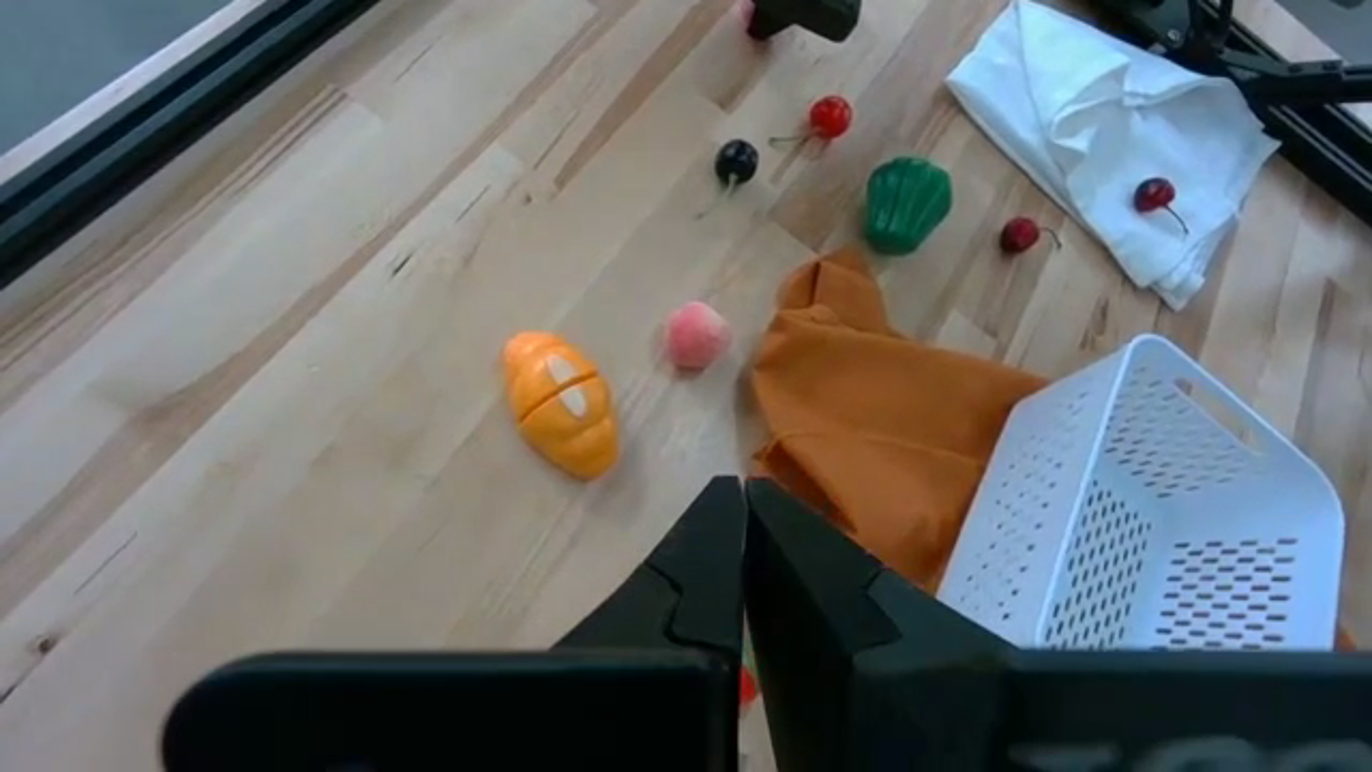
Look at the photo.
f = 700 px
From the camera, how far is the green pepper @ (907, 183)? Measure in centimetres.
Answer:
39.4 centimetres
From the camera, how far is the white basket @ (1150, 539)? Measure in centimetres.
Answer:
41.0 centimetres
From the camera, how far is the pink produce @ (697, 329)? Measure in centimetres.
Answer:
33.9 centimetres
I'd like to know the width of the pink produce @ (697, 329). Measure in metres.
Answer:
0.031 metres
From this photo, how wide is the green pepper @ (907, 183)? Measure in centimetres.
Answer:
4.7 centimetres
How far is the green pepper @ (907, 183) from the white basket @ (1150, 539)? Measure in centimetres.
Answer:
25.6 centimetres
